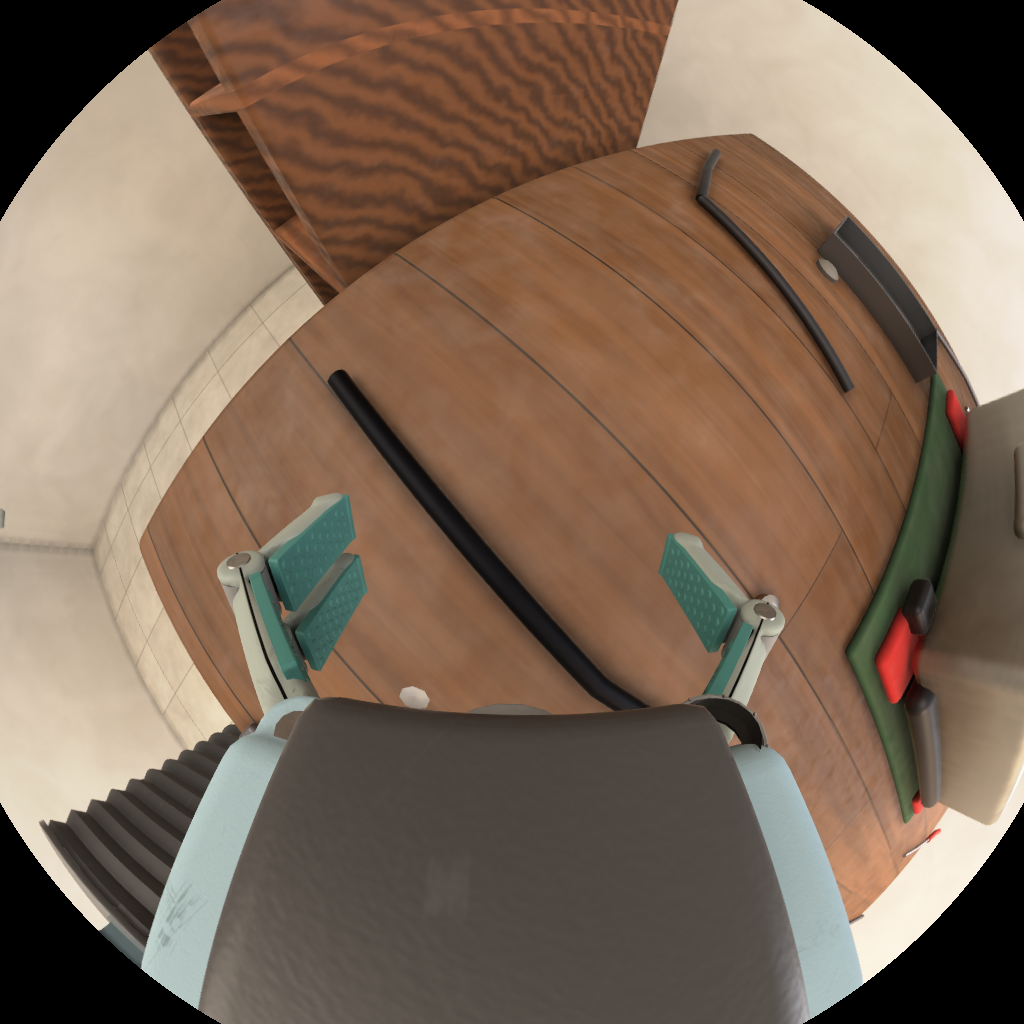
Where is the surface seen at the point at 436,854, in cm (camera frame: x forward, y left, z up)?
(1.2, 0.4, -1.7)

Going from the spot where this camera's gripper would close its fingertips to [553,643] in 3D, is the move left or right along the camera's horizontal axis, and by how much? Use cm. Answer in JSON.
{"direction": "right", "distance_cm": 2.7}

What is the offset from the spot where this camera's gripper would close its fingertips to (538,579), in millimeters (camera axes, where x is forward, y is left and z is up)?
(104, -18, -31)

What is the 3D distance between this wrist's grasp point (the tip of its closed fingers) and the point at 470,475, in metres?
0.12

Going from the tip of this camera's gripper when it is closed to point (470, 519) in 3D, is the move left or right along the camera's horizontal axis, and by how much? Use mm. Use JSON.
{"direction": "left", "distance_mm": 28}

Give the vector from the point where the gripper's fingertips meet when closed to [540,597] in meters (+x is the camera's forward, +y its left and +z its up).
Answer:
(0.103, -0.020, -0.043)

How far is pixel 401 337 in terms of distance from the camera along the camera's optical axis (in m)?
0.26

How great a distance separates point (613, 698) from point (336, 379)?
0.996ft

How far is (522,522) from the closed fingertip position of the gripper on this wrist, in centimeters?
10.9

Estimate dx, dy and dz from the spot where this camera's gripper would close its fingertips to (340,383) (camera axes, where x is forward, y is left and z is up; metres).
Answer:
(0.101, 0.128, 0.111)

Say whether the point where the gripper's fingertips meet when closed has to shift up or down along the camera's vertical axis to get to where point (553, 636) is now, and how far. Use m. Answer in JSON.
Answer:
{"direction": "down", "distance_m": 0.064}

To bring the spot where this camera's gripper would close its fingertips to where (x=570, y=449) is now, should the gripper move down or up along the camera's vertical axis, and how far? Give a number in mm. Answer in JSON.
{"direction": "up", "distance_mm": 59}

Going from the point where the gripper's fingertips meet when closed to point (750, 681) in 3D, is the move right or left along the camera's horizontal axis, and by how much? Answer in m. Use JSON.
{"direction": "right", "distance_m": 0.058}

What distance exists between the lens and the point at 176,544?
23.7cm

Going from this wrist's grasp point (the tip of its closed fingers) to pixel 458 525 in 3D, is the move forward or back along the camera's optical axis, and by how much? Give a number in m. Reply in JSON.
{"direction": "forward", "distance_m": 0.090}

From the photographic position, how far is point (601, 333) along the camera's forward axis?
0.840ft

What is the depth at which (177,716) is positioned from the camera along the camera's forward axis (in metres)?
0.94

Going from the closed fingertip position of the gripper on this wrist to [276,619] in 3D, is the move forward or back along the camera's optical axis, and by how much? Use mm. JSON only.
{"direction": "back", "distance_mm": 73}
